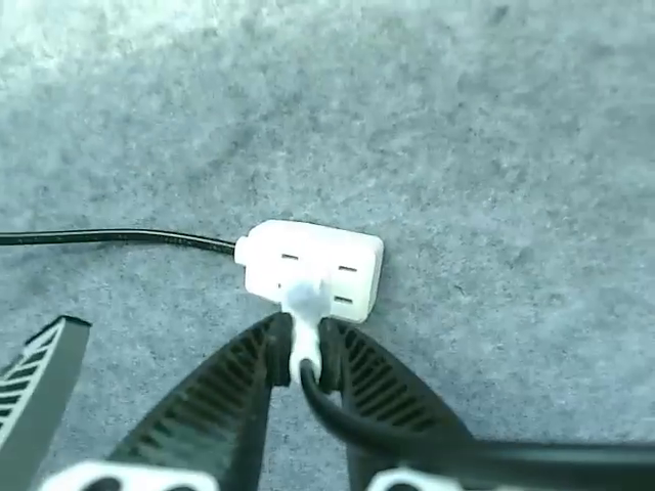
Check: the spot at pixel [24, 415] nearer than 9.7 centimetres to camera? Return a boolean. False
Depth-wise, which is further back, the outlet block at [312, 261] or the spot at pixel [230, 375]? The outlet block at [312, 261]
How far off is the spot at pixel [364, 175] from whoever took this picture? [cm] 17.4 centimetres
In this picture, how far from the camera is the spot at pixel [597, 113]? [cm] 15.5 centimetres
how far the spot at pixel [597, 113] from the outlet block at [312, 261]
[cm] 10.8 centimetres
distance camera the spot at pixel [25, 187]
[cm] 19.5 centimetres
